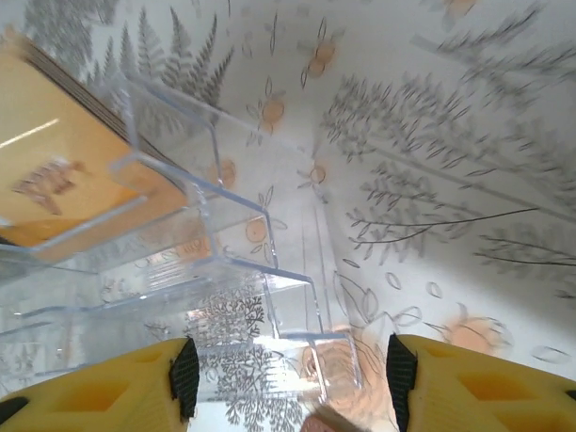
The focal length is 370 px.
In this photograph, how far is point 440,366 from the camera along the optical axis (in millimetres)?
72

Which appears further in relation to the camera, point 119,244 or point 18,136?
point 119,244

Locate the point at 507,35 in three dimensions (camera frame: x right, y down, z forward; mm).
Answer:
(81, -66, 132)

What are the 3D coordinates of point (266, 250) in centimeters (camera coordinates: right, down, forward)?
(-1.0, 1.7, 17.9)

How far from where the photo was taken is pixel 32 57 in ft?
0.270

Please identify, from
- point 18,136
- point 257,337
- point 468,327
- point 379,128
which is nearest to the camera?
point 18,136

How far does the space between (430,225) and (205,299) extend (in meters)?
0.120

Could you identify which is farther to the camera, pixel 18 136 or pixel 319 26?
pixel 319 26

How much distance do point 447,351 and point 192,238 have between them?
0.506 ft

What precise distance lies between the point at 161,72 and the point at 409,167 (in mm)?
172

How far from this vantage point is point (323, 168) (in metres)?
0.167

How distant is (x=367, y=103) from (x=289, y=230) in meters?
0.067

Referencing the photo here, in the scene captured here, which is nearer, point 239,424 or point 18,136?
point 18,136

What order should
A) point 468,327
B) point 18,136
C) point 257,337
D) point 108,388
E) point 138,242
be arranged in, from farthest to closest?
point 138,242
point 257,337
point 468,327
point 18,136
point 108,388

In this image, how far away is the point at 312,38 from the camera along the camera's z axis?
0.176m

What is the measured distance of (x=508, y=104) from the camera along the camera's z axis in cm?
13.0

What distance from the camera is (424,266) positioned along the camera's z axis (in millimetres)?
141

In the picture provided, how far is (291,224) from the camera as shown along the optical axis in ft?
0.567

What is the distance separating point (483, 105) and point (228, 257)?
133 millimetres

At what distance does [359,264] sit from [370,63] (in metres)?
0.088

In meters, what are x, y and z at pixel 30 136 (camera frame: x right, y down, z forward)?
(-0.069, -0.021, 0.097)

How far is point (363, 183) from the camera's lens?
0.512 ft

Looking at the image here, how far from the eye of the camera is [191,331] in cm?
19.9
